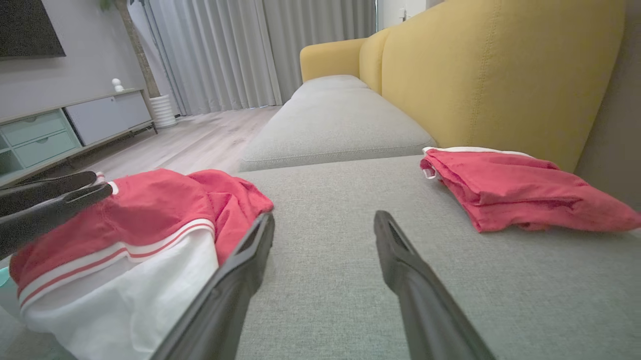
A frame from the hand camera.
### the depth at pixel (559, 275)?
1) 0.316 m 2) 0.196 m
2) 0.196 m

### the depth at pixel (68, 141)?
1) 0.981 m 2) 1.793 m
2) 1.793 m

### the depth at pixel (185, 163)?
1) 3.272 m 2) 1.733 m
2) 1.733 m

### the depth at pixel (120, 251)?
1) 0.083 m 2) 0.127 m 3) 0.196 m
3) 0.196 m

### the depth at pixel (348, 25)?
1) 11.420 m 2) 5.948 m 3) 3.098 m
3) 3.098 m

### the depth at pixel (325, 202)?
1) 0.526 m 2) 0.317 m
2) 0.317 m

